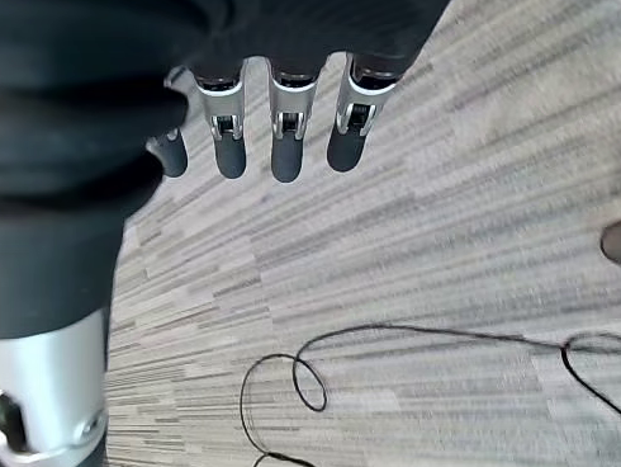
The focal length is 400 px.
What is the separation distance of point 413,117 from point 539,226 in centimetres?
24.2

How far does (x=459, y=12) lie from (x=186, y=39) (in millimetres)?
679

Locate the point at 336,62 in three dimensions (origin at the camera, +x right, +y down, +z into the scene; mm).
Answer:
(42, -301, 753)

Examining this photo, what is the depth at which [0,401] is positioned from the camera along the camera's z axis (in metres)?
0.060

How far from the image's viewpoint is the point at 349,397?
76.4 cm

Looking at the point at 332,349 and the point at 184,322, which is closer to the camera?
the point at 332,349

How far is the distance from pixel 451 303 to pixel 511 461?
0.241m

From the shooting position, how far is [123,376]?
1280 mm

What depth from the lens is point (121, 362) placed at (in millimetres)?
1288

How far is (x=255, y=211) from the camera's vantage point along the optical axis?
883mm

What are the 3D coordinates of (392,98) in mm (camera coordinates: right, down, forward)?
(127, -216, 692)

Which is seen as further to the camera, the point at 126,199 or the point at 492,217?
the point at 492,217

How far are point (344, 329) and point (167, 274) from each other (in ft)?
1.889

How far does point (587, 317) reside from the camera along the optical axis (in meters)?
0.564

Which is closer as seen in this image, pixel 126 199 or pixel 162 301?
pixel 126 199

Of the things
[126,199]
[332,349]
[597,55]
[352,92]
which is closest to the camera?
[126,199]

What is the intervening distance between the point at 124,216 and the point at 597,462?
2.312 ft

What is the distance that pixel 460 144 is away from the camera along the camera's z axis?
641 mm

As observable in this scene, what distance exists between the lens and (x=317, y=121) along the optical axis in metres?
0.780

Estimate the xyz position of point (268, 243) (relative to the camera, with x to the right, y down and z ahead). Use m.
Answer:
(-0.093, 0.021, 0.864)

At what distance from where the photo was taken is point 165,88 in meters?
0.066

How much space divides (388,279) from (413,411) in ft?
0.749

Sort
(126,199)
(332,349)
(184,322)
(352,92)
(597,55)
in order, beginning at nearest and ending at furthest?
(126,199) → (352,92) → (597,55) → (332,349) → (184,322)
